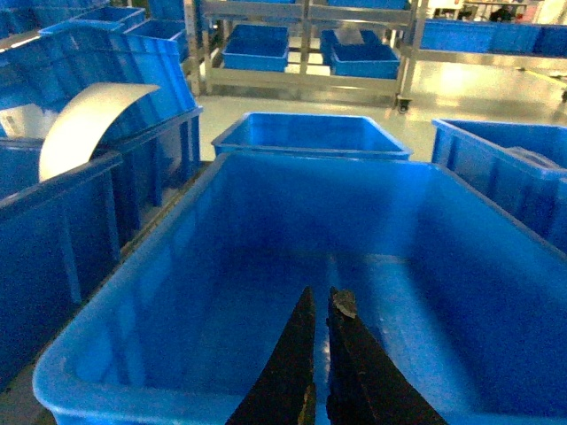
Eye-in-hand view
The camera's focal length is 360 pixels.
the curved white sheet at (89, 119) depth estimate: 18 inches
the spot at (118, 333) depth from viewpoint: 8 inches
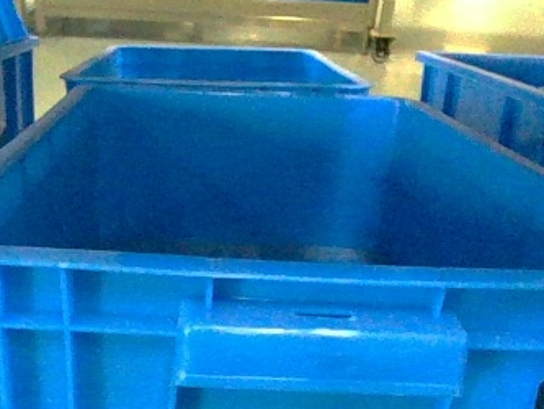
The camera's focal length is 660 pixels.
the spot at (54, 370) depth estimate: 9 inches
the spot at (134, 278) depth from viewpoint: 9 inches
